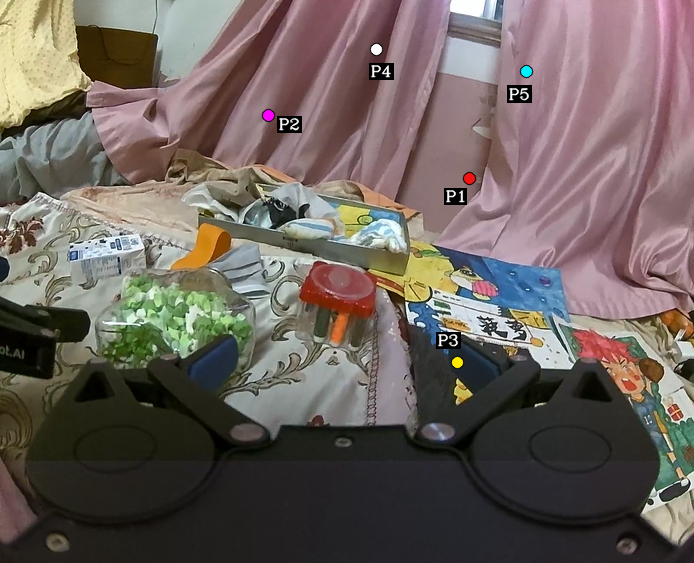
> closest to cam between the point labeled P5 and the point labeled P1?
The point labeled P5.
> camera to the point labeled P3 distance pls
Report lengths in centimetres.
11.9 cm.
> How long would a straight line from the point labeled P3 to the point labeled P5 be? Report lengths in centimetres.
81.7 cm.
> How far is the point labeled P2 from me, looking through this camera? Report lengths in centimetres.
74.0 cm.
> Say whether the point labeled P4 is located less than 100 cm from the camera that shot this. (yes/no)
Yes.
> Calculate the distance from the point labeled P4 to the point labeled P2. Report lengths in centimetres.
34.3 cm.
